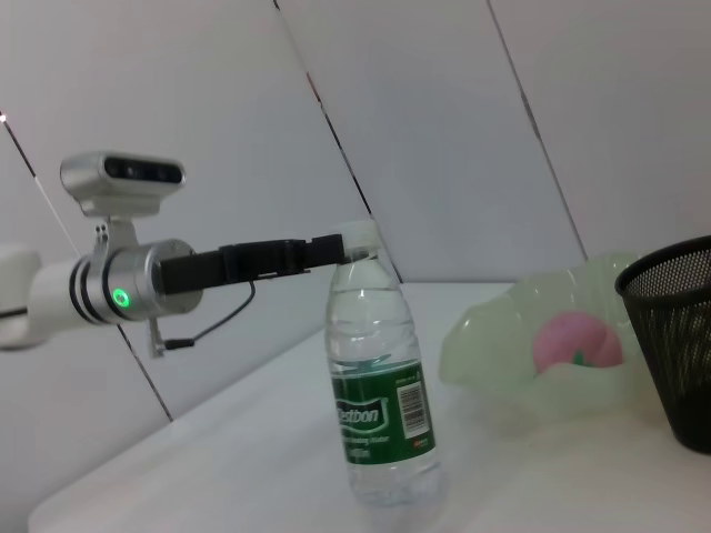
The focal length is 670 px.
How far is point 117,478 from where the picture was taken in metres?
0.802

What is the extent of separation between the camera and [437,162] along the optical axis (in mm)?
856

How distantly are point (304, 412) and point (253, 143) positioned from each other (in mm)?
421

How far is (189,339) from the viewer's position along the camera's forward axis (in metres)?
0.893

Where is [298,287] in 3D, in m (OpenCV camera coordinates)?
(-0.098, 0.028, 1.013)

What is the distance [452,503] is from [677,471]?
0.476 ft

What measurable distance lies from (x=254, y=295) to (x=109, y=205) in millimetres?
501

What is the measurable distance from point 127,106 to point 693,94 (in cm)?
67.7

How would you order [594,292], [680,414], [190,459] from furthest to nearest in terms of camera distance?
[190,459], [594,292], [680,414]

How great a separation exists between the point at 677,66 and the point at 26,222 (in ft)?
2.426

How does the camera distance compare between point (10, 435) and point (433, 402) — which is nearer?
point (433, 402)

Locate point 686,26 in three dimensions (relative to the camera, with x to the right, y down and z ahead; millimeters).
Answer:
(246, -185, 518)

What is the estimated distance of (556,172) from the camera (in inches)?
27.53

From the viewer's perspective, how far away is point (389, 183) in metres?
0.970

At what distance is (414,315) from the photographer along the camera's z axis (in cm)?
89.5

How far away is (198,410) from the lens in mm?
913

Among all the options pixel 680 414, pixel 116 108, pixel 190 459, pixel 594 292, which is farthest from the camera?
pixel 116 108

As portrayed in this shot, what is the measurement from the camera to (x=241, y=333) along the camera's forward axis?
3.196 ft

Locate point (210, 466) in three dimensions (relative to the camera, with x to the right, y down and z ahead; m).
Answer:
(-0.160, 0.209, 0.710)

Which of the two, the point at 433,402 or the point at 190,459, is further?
the point at 190,459

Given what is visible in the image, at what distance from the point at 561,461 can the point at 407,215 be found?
1.848ft

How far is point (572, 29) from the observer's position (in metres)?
0.602
